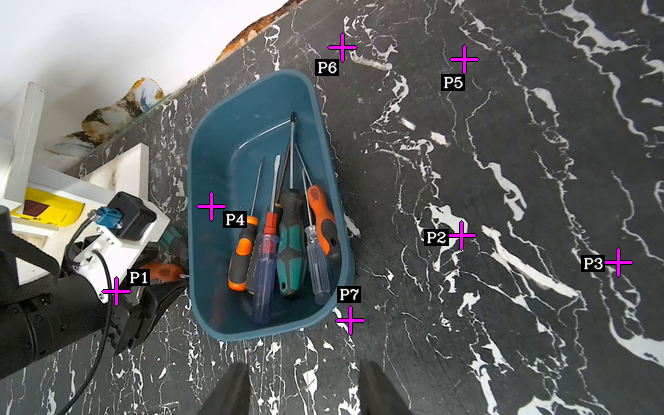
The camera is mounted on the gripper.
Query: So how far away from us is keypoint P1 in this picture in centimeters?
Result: 26.5 cm.
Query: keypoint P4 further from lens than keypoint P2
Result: Yes.
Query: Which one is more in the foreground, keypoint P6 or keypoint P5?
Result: Keypoint P5.
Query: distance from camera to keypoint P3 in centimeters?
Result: 22.0 cm.
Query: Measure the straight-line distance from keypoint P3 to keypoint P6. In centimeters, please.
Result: 33.2 cm.
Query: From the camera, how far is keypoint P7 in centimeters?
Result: 26.8 cm.
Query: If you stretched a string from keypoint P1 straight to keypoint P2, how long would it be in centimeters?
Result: 34.2 cm.
